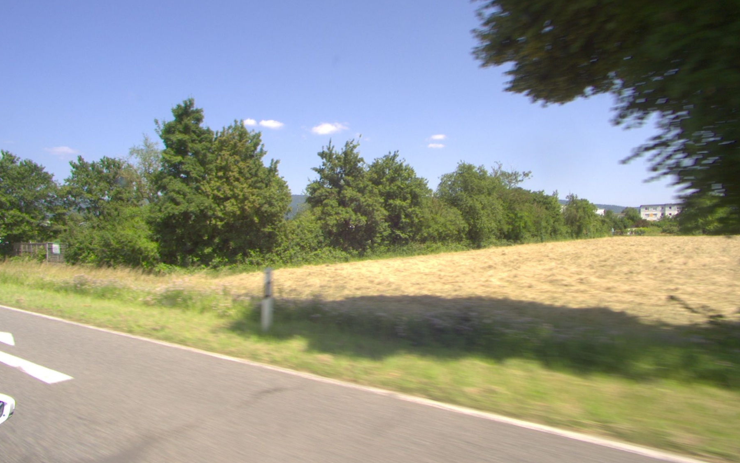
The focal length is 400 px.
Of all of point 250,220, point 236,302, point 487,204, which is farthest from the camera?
point 487,204

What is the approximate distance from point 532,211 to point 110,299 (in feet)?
219

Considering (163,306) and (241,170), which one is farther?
(241,170)

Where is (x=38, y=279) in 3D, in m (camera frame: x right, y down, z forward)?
(-11.53, 1.62, 14.08)

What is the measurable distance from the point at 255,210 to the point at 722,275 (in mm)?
29399

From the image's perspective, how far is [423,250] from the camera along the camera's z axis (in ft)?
152

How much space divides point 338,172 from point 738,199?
3304 centimetres

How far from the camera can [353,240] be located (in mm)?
39222

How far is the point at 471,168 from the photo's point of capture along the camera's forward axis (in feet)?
179

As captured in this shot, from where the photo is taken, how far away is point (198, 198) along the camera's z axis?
81.9ft

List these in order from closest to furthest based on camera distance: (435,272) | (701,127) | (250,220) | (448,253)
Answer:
(701,127), (435,272), (250,220), (448,253)

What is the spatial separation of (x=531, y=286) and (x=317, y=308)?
1425 cm

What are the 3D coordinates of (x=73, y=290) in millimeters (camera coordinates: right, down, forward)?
(-9183, 1757, 12554)

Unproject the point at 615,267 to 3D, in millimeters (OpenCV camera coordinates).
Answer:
(16488, 2297, 26962)

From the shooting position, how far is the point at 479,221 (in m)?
53.0

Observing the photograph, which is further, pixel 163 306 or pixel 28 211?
pixel 28 211

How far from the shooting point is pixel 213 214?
25.3m

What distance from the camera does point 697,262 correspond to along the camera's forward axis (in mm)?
32701

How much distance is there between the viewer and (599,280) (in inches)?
861

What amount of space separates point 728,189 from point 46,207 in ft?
159

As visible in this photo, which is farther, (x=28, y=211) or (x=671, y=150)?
(x=28, y=211)

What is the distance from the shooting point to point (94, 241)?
28.1 m

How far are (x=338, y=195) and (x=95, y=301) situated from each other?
29017 millimetres
